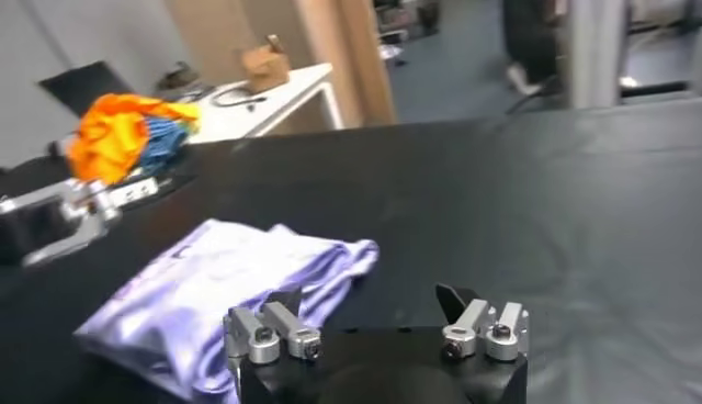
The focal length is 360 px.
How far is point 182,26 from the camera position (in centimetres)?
242.3

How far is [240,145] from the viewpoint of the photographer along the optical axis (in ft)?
2.802

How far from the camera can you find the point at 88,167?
899mm

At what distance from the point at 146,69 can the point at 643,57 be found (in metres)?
4.491

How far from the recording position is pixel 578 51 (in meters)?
1.091

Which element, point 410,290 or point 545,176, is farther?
point 545,176

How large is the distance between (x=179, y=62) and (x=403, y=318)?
4803 mm

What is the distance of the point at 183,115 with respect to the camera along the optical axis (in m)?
0.996

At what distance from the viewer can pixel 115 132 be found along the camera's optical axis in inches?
35.22

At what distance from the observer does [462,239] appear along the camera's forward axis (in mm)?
377

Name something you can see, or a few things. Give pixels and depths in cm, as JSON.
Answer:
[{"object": "shirt", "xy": [230, 280], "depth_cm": 36.1}]

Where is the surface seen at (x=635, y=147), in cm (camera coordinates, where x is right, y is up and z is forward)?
(32.7, 7.1, 41.4)

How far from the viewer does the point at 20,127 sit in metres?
3.167

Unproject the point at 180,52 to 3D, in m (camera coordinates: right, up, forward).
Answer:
(-2.051, 1.851, 4.238)

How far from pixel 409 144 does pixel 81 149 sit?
845mm

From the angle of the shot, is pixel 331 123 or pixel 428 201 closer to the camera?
pixel 428 201

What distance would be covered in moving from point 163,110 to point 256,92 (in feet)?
1.265
